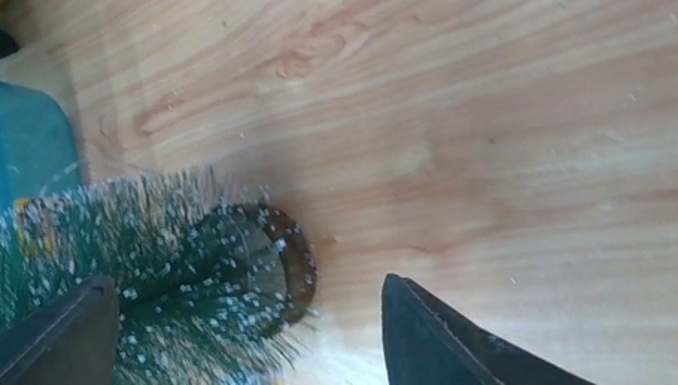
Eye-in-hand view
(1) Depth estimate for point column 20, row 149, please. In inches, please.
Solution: 16.4 inches
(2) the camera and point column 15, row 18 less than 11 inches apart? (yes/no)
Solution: no
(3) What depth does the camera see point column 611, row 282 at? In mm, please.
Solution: 278 millimetres
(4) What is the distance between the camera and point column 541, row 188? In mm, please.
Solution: 290 millimetres
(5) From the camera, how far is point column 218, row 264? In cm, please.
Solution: 29.0 centimetres
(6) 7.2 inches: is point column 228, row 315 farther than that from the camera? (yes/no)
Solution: yes
